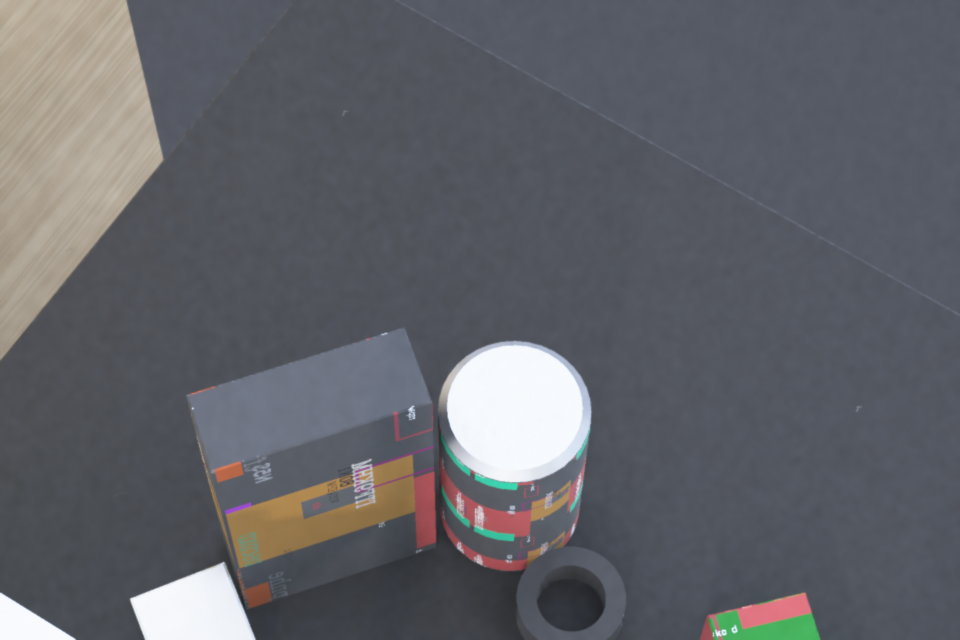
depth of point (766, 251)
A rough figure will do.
1170 mm

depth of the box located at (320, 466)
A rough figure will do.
964 mm

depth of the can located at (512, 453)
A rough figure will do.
990 mm

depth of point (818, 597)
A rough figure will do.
1092 mm

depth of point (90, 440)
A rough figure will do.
1123 mm

